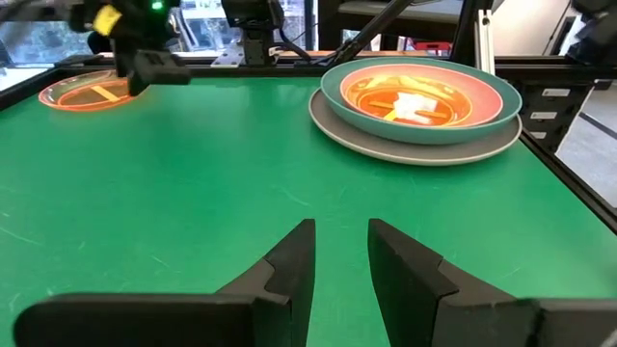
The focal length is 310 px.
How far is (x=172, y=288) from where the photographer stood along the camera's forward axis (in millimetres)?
222

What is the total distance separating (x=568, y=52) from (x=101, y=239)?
29.93 inches

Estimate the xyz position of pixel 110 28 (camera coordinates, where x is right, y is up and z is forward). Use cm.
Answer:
(-21.2, 15.7, 32.5)

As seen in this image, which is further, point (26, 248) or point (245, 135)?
point (245, 135)

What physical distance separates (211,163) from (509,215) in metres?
0.298

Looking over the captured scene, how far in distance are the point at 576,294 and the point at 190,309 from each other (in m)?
0.277

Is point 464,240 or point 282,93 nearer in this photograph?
point 464,240

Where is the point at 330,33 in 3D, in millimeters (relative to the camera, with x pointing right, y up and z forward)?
(50, 381, 823)

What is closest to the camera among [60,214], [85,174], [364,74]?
[60,214]

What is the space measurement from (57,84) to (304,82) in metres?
0.397

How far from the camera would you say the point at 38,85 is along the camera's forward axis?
0.519 meters

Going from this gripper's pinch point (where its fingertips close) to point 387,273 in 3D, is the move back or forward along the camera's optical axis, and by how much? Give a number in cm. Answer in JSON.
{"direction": "back", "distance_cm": 2.4}

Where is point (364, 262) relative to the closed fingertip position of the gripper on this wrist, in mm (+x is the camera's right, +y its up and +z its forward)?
(31, -46, 129)

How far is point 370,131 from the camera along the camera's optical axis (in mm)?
342

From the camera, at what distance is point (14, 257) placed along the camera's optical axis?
0.802 ft

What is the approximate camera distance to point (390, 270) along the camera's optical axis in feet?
0.270

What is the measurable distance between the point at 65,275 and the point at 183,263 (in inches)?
3.42

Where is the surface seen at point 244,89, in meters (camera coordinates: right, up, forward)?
(-0.109, 0.143, 0.507)

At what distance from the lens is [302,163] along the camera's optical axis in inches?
13.46

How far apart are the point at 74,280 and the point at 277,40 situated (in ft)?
1.535

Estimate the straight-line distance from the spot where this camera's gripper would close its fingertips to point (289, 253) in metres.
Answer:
0.036

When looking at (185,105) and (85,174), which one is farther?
(185,105)

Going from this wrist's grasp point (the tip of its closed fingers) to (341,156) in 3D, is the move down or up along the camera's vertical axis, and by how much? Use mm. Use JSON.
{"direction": "up", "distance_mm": 42}

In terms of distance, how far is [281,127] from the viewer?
0.403m

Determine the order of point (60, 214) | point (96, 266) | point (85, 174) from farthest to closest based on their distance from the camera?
1. point (85, 174)
2. point (60, 214)
3. point (96, 266)

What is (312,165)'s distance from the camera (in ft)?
1.110

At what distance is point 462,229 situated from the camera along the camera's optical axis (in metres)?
0.263
